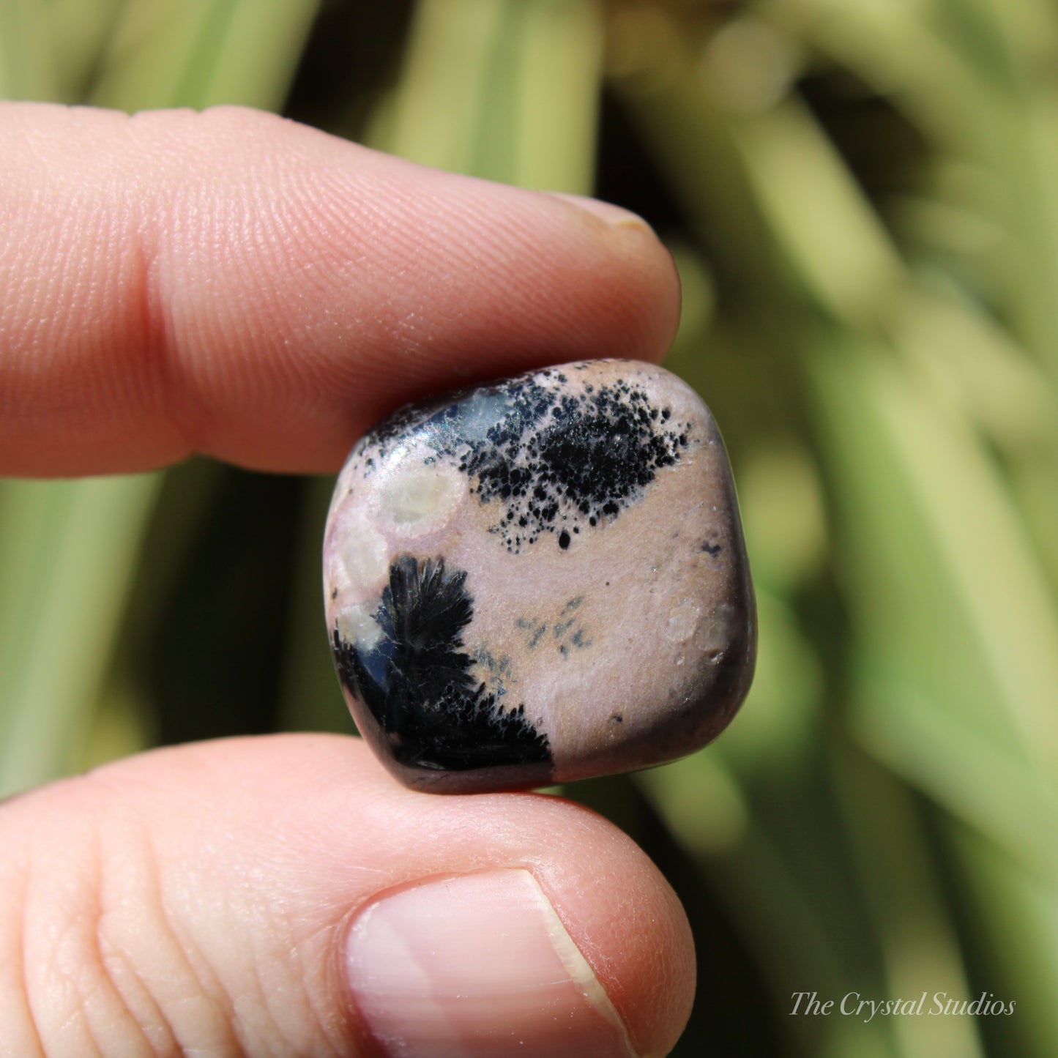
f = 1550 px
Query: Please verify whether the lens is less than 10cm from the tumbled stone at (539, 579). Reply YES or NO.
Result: YES.
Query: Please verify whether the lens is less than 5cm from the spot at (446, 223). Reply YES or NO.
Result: NO.
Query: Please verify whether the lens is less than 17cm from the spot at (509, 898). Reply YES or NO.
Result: YES.
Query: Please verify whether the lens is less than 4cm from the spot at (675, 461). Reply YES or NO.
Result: NO.
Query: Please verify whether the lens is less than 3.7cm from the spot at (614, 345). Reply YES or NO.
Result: NO.
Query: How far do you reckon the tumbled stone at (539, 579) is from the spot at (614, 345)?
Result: I get 1.8cm.
